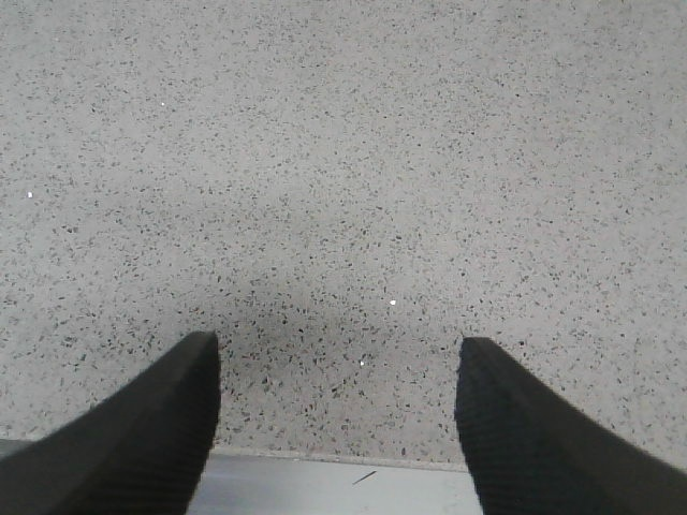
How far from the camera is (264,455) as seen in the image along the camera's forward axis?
273 millimetres

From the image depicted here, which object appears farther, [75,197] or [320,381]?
[75,197]

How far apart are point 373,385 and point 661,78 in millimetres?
326

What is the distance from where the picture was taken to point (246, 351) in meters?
0.295

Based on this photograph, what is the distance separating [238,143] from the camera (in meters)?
0.357

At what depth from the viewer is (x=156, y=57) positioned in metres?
0.386

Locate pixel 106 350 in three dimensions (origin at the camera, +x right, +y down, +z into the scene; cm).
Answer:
(-12.7, 5.8, 29.1)

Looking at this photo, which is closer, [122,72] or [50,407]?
[50,407]

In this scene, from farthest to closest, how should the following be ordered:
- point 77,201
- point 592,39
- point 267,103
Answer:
point 592,39
point 267,103
point 77,201

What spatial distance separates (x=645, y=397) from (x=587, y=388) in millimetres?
32

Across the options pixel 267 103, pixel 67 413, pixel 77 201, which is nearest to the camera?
pixel 67 413

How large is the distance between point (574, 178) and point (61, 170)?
33.7 cm

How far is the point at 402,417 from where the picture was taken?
284 mm

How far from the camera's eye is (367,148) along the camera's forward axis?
1.186 feet

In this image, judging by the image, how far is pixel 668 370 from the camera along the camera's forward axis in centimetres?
30.3

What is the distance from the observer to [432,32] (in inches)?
16.31

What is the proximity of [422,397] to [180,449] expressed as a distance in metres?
0.214

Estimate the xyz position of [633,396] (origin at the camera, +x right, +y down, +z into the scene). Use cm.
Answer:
(16.3, 8.4, 29.6)

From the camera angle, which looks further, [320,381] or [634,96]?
[634,96]

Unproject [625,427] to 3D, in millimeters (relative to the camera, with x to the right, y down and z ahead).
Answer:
(154, 99, 288)

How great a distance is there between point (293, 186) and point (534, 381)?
0.873 ft

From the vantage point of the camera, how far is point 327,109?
37.5cm

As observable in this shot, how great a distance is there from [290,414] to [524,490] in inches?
8.39
